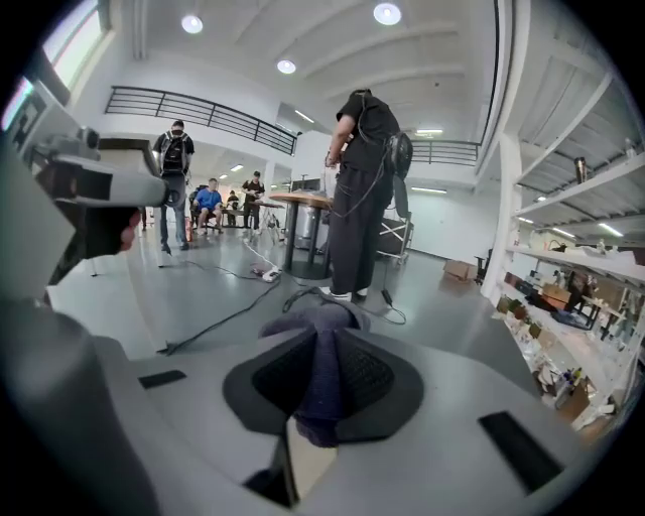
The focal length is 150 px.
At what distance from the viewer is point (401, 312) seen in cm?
105.0

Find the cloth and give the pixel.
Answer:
[319, 374]

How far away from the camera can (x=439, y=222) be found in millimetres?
4215

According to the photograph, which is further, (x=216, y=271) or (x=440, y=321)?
(x=216, y=271)

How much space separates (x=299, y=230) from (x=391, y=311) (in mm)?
2067

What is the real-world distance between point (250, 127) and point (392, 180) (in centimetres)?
534.8

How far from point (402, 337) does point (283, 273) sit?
116.2cm

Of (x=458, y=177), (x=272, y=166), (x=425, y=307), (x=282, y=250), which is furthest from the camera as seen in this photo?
(x=272, y=166)

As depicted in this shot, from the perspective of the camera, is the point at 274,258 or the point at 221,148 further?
the point at 221,148

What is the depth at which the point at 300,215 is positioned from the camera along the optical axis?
264.2 cm

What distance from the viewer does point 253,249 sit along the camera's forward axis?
7.164ft

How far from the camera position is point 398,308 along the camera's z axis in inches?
43.45

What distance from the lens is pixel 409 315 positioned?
3.325 feet

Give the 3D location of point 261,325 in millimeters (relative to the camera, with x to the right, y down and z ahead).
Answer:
(-329, 383, 731)

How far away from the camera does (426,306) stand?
116.4cm

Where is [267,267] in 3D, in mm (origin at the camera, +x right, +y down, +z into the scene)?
(-599, 156, 1570)

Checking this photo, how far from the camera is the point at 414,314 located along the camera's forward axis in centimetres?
103.1

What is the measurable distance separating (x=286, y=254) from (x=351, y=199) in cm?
94.6
